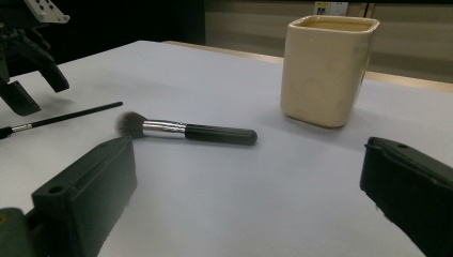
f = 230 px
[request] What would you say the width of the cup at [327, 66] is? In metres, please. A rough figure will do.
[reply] I'd estimate 0.08 metres.
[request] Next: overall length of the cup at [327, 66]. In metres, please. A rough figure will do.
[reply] I make the cup at [327, 66] about 0.13 metres.
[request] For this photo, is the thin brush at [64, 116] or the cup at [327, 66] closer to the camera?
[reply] The cup is closer.
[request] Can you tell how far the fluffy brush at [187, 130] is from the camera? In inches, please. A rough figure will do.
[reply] About 10 inches from the camera.
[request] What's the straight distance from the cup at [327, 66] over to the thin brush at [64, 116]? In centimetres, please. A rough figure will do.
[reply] Roughly 34 centimetres.
